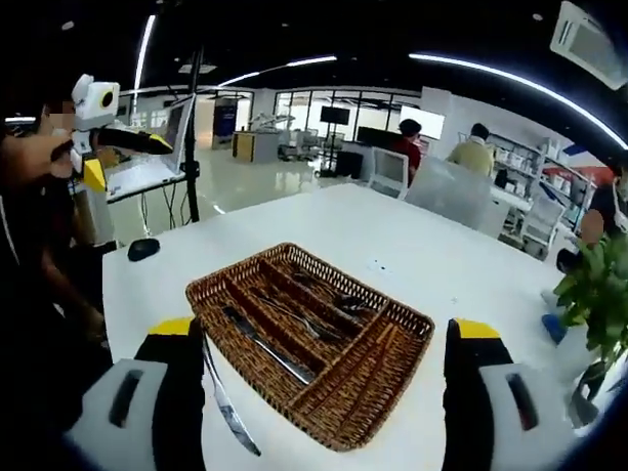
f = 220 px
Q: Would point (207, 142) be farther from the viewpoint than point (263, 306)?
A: yes
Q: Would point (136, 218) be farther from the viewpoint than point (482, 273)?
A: yes
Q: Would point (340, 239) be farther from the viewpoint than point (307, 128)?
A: no
